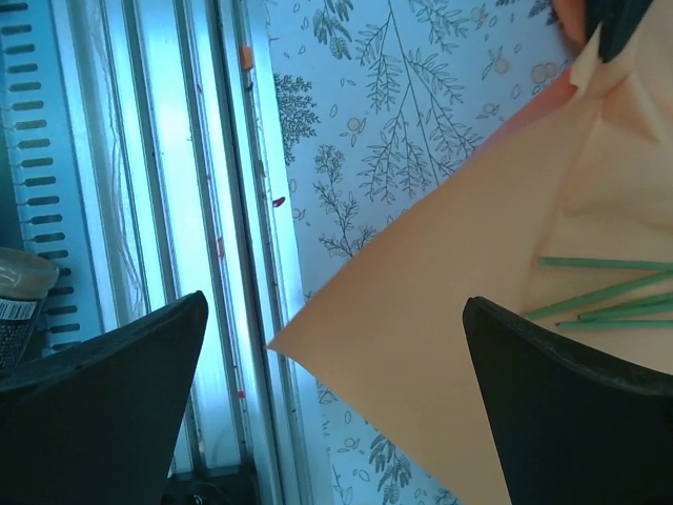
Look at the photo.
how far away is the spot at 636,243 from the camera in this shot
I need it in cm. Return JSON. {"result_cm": 25.6}
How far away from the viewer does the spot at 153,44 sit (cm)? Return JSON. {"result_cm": 24.3}
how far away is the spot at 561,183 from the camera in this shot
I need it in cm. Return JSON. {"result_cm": 24.4}
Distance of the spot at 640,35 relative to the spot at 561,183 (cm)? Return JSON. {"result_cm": 10.3}
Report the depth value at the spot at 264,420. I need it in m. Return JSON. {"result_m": 0.258}
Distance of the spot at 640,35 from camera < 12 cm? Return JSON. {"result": false}
